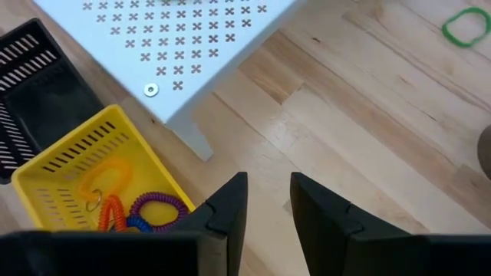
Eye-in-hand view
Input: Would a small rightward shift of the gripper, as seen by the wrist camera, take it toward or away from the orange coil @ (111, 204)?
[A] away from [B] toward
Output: [A]
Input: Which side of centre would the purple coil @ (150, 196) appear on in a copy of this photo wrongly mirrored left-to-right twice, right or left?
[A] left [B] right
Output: [A]
